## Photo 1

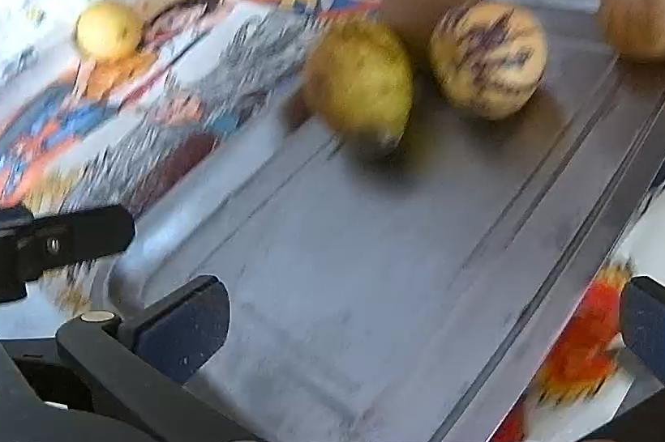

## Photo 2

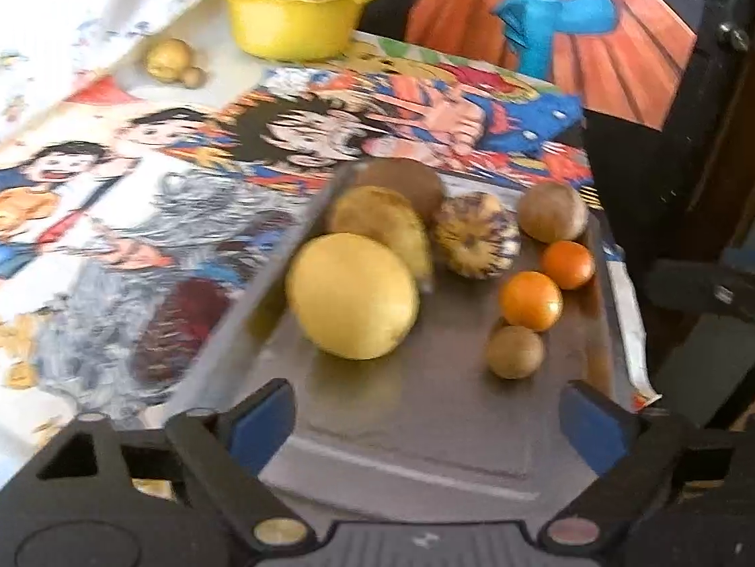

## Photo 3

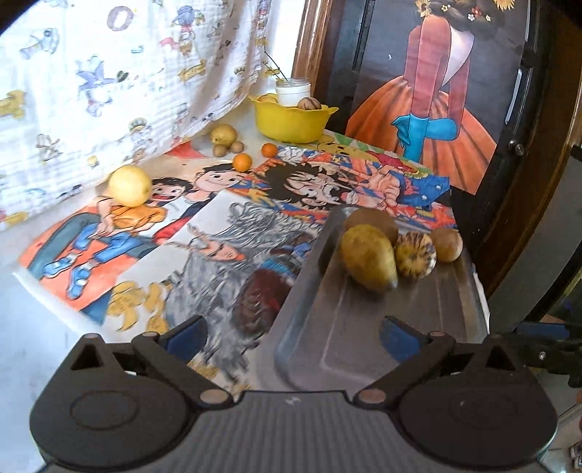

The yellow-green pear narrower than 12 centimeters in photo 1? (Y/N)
Y
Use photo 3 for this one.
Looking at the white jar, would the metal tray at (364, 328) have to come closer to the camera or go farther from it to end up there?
farther
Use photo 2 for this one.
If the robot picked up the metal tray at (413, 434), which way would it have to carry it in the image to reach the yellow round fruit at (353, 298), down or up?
up
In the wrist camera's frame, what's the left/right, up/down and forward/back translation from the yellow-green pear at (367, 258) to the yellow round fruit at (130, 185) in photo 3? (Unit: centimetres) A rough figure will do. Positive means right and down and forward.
-27, -9, 3
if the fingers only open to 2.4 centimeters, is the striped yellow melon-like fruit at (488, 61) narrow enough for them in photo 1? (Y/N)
N
